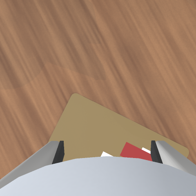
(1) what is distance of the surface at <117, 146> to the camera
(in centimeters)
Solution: Approx. 17.1 cm
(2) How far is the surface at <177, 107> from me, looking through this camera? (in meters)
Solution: Approx. 0.169 m
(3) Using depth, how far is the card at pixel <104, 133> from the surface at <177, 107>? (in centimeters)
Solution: Approx. 5.1 cm
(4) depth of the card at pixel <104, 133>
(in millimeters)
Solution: Approx. 172 mm
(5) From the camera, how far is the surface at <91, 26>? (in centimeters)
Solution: Approx. 17.8 cm
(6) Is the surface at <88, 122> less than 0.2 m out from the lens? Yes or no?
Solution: Yes
